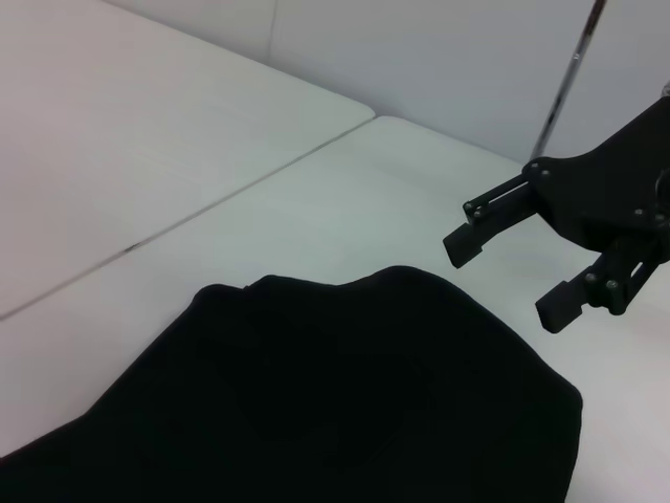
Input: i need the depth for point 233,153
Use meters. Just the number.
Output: 0.63
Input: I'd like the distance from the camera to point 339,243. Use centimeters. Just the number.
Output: 53
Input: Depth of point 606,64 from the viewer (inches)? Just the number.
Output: 28
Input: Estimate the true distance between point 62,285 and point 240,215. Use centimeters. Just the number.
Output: 16
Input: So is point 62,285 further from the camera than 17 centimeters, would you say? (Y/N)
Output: Y
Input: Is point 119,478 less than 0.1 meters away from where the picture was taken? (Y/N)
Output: N
